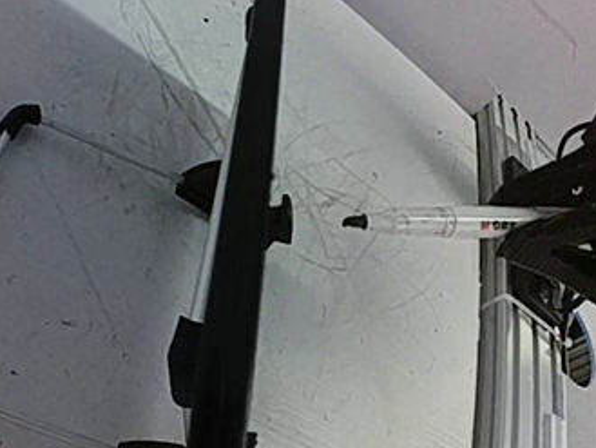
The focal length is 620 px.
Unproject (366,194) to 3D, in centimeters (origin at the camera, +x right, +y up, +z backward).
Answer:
(5.2, 2.2, -46.6)

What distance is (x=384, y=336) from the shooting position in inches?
15.77

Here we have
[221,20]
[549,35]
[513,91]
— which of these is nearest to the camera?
[221,20]

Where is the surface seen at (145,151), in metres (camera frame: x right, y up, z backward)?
(-0.087, 0.041, -0.343)

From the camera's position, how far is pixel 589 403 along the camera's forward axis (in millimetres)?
541

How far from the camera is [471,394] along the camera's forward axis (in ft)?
1.417

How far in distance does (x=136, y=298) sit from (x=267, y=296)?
84 millimetres

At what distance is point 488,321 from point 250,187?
44.4 centimetres

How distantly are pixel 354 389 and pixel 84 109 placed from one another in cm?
22.6

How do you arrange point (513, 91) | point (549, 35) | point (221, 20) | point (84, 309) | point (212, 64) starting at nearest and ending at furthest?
point (84, 309), point (212, 64), point (221, 20), point (549, 35), point (513, 91)

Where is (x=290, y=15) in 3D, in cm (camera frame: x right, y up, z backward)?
(-0.4, 18.7, -53.4)

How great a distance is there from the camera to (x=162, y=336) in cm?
29.3

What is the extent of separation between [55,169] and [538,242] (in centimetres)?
22.9

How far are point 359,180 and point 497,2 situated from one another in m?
0.299

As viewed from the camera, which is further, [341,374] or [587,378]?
[587,378]

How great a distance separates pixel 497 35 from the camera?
63.8 cm

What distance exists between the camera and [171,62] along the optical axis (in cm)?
39.6

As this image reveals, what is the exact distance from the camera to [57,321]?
0.259m

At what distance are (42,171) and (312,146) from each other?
215mm

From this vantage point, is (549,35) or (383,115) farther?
(549,35)

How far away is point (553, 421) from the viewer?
462 millimetres

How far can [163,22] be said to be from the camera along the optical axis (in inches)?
16.24

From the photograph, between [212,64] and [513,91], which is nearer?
[212,64]
